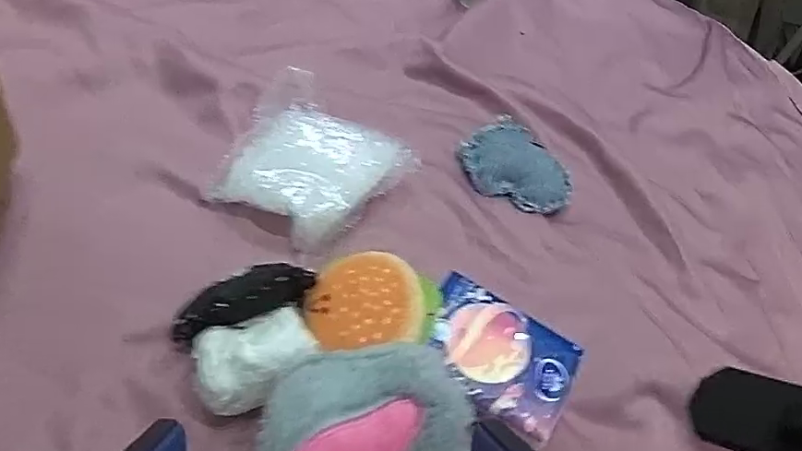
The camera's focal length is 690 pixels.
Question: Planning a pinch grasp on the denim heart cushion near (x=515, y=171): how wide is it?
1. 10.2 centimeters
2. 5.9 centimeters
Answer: 2

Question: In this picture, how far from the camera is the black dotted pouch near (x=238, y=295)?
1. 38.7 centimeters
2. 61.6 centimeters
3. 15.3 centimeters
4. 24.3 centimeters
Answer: 4

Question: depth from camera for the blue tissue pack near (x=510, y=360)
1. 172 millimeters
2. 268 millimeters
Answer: 2

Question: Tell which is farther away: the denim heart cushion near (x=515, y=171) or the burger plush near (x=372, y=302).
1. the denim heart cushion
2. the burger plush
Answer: 1

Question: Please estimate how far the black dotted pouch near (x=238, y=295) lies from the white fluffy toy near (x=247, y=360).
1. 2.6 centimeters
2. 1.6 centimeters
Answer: 1

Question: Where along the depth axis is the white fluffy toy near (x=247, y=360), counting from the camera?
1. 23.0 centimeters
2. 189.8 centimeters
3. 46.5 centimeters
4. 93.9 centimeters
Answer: 1

